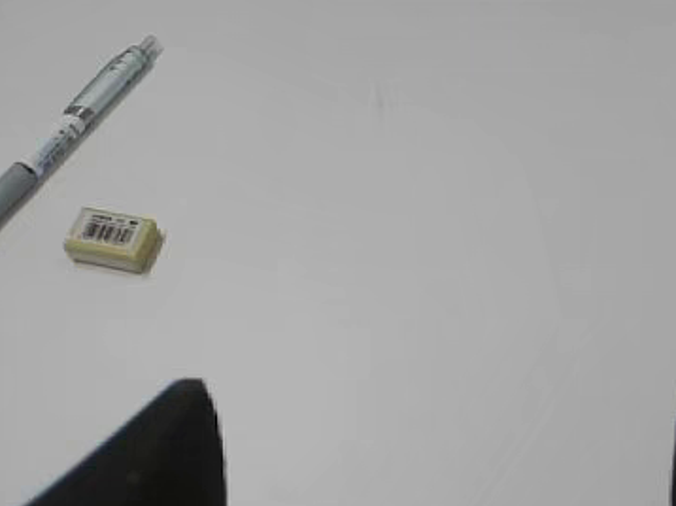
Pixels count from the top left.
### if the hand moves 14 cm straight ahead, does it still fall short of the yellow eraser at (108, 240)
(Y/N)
Y.

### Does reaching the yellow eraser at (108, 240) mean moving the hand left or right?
left

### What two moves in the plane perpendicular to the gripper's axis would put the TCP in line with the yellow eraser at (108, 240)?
Left 13.8 cm, down 8.1 cm.

